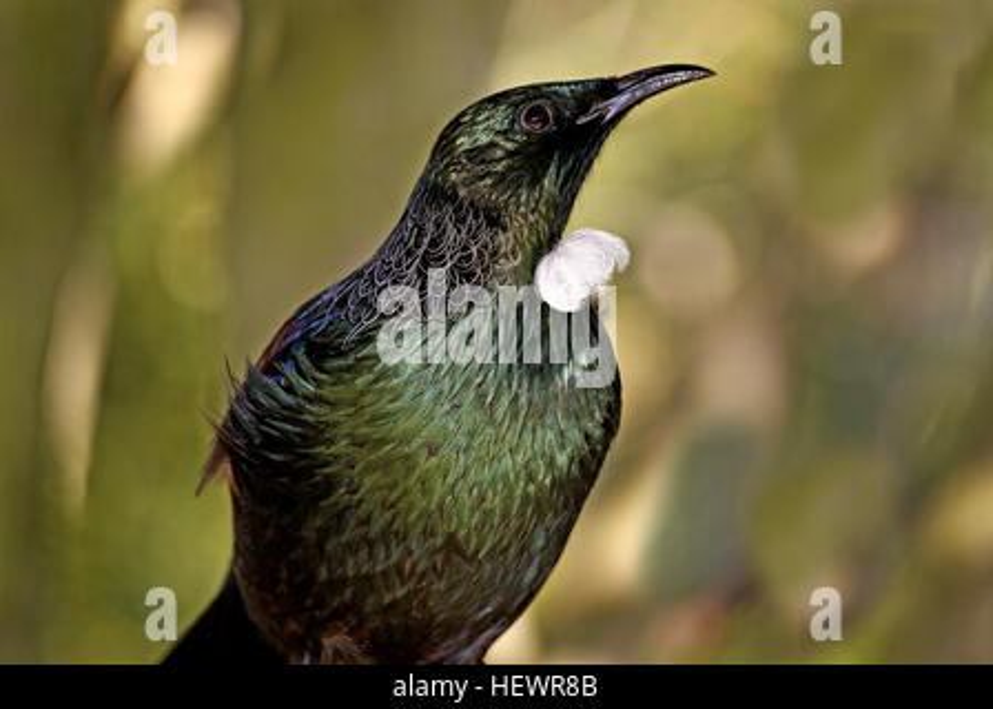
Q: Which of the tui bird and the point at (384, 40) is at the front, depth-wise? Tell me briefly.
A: Looks like the tui bird.
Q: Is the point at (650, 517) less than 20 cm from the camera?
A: No.
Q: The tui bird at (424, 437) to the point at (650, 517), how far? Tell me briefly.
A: That's roughly 12.2 cm.
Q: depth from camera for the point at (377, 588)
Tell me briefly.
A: The point at (377, 588) sits about 40.4 cm away.
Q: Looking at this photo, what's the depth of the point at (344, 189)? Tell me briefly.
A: Roughly 46.3 cm from the viewpoint.
